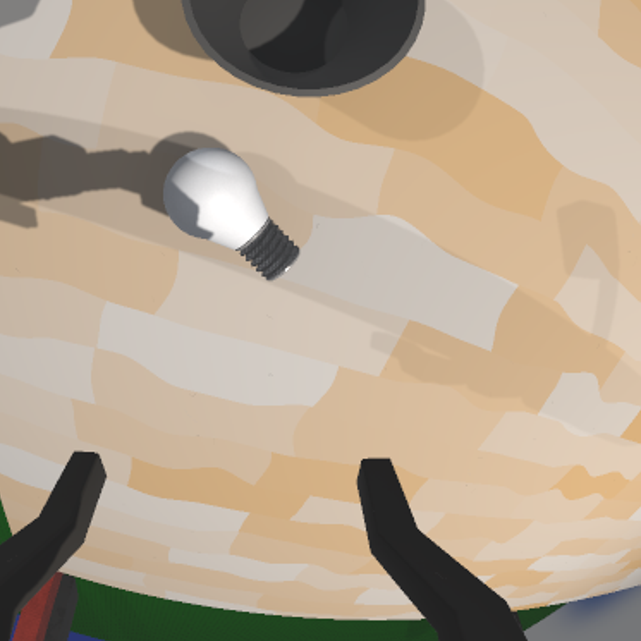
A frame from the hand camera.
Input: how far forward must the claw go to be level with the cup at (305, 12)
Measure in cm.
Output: 15.0cm
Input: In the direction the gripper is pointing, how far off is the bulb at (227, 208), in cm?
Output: 11.2cm
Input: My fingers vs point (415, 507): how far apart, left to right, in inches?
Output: Right 6.4in
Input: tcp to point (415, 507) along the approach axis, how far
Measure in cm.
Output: 16.5cm
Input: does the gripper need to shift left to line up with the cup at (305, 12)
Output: No
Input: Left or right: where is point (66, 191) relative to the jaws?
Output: Left
